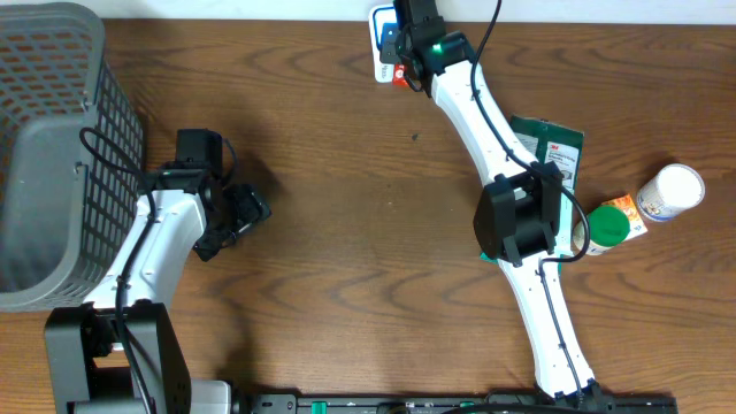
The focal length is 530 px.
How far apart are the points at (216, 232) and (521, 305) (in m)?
0.432
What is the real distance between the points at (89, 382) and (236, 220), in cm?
34.9
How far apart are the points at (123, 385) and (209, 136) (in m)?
0.355
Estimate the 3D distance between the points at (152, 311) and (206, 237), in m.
0.355
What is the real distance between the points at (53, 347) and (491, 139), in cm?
50.1
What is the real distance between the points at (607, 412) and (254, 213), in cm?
55.7
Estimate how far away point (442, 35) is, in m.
0.751
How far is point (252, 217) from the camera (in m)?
0.779
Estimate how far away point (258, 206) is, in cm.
80.3
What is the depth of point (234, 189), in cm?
79.0
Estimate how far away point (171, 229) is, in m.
0.532
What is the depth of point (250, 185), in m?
0.818
